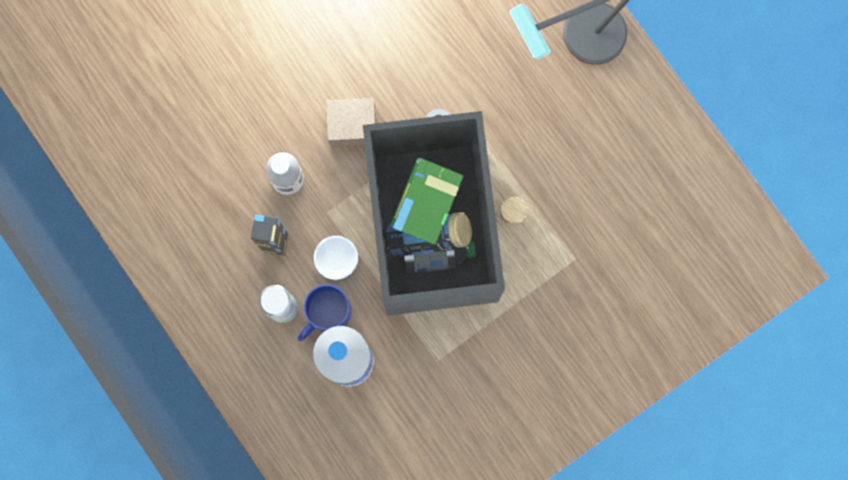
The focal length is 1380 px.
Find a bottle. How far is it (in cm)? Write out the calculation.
Position in the image: (343, 356)
Edges: (325, 375), (362, 338)
Size in pixels = √((362 - 325)² + (375 - 338)²) = 52 px
Real size ≈ 8.4 cm
Distance from the camera = focal length · real size / size in pixels = 1380 · 8.4 / 52 = 222.9 cm
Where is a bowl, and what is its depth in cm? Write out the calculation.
Position in the image: (335, 257)
Edges: (314, 257), (357, 257)
Size in pixels = 357 - 314 = 43 px
Real size ≈ 7.7 cm
Distance from the camera = focal length · real size / size in pixels = 1380 · 7.7 / 43 = 247.1 cm
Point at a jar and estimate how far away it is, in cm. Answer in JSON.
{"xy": [446, 239], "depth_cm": 231.4}
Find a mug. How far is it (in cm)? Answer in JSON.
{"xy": [325, 309], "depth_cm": 245.8}
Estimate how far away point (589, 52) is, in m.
2.51
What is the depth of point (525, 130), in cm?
250.8
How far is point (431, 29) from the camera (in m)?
2.54
